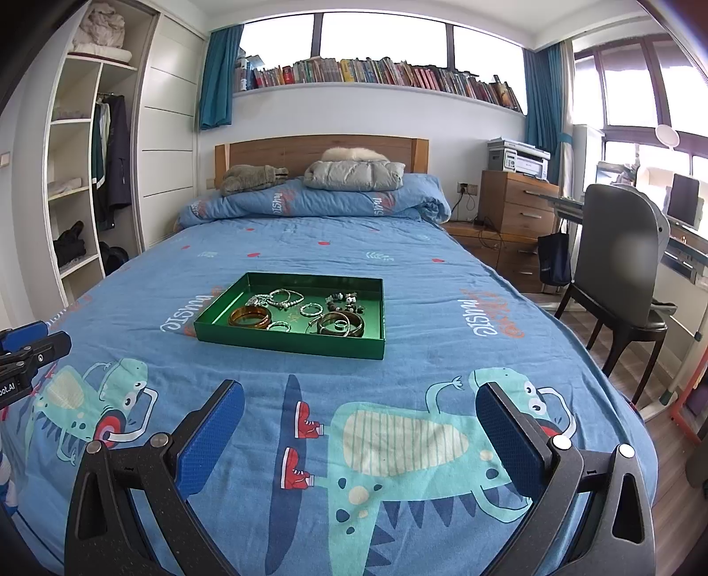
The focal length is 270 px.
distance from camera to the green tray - 0.4m
